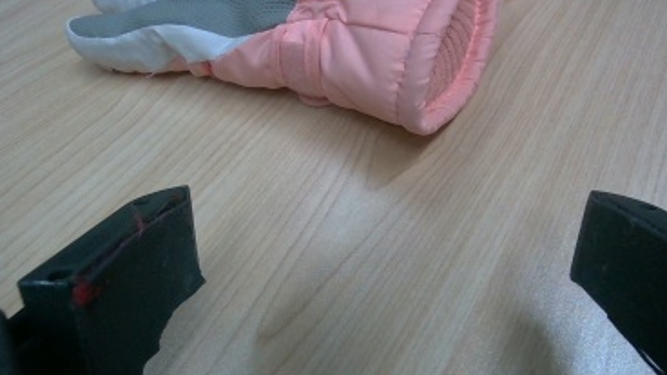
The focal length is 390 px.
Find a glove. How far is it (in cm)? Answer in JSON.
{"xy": [368, 40], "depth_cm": 12.8}
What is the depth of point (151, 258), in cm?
7.2
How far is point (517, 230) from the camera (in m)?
0.120
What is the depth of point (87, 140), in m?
0.167
